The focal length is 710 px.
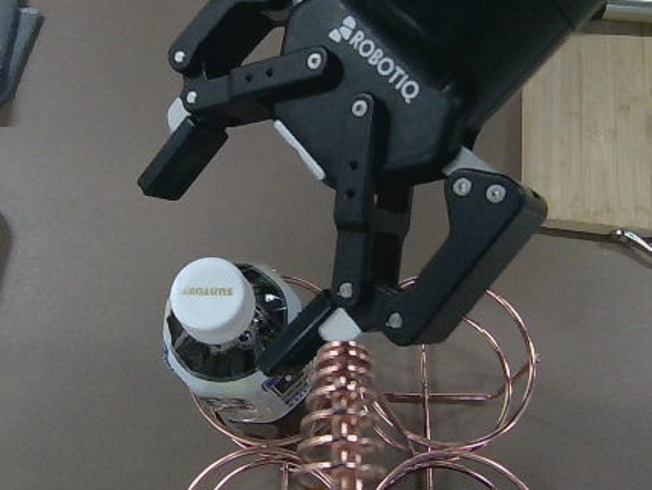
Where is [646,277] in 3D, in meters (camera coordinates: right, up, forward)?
(0.215, -0.022, 0.496)

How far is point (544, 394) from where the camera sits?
0.466 m

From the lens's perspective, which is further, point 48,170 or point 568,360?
point 48,170

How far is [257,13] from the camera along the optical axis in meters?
0.257

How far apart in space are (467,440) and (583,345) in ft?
0.327

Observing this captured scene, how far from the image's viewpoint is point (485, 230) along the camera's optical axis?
203 millimetres

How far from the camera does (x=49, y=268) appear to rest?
0.501 metres

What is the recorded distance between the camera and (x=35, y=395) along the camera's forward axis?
0.466 m

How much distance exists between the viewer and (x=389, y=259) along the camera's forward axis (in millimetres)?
234

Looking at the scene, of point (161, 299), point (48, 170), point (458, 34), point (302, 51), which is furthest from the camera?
point (48, 170)

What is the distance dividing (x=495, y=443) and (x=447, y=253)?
0.282 meters

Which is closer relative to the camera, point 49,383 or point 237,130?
point 49,383

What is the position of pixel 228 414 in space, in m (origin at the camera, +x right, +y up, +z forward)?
(-0.052, -0.091, 0.384)

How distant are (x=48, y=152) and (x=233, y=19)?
0.334 m

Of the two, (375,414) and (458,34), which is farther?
(375,414)

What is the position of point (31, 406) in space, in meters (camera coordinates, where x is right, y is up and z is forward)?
(-0.194, -0.107, 0.464)

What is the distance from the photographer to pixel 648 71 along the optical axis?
546mm

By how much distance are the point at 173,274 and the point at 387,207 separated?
0.971 feet

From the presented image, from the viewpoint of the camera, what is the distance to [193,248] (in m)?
0.506

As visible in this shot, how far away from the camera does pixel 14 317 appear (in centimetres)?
48.7

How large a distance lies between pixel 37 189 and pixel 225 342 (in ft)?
1.008

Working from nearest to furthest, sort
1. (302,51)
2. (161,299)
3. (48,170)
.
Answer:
(302,51), (161,299), (48,170)

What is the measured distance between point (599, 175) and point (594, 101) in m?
0.062
